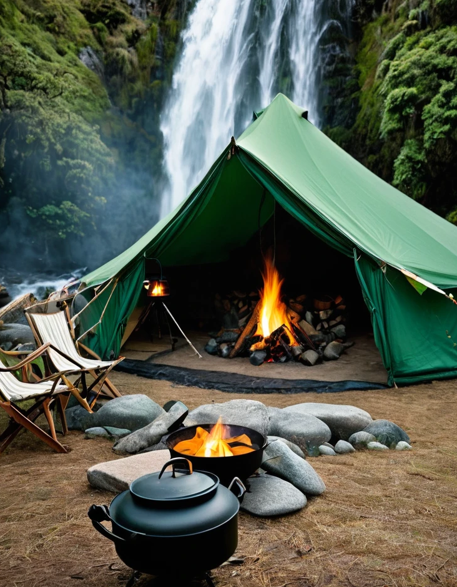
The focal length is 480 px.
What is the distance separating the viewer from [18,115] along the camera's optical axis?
15.9 m

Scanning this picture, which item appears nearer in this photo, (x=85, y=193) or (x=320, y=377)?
(x=320, y=377)

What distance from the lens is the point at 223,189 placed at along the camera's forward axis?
675 centimetres

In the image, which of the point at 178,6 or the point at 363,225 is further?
the point at 178,6

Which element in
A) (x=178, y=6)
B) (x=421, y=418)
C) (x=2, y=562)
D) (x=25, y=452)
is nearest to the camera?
(x=2, y=562)

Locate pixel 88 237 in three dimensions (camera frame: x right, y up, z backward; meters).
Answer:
(-5.33, 2.14, -18.61)

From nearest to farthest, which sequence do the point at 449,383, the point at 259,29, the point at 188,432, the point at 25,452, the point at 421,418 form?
1. the point at 188,432
2. the point at 25,452
3. the point at 421,418
4. the point at 449,383
5. the point at 259,29

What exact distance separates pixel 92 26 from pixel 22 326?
1641 centimetres

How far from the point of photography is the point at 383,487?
2579 millimetres

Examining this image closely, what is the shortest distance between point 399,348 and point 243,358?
222cm

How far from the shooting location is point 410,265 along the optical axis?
4975mm

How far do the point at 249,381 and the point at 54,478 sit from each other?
9.30ft

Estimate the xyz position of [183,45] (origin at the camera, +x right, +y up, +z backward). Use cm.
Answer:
(-182, 1011, -1935)

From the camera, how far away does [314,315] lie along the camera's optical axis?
6838 millimetres

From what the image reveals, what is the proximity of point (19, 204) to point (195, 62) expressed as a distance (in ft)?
28.2

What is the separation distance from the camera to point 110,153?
18161 mm

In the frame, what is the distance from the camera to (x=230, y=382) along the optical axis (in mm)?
5302

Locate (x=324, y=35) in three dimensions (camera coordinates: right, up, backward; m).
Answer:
(3.15, 8.45, -15.37)

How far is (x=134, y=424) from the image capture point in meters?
3.58

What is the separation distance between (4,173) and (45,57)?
4502mm

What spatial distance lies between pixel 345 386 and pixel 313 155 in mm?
3034

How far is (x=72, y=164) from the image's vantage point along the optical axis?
1716cm

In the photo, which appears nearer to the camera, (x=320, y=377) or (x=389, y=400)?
(x=389, y=400)
